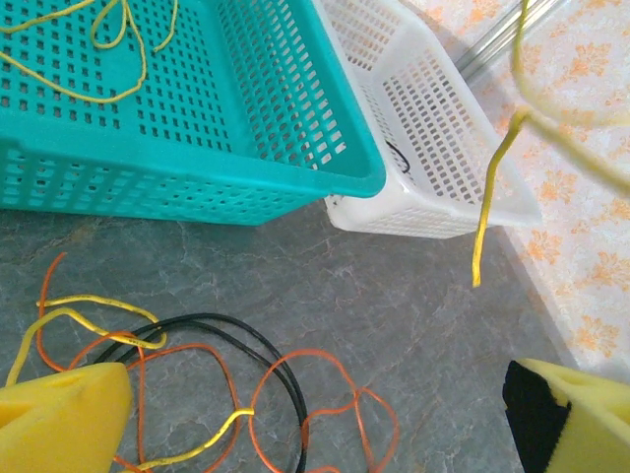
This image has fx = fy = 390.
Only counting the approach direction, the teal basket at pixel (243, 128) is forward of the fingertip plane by 29 cm.
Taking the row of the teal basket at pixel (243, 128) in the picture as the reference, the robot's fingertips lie below it.
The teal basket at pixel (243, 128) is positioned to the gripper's left.
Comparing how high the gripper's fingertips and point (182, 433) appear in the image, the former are higher.
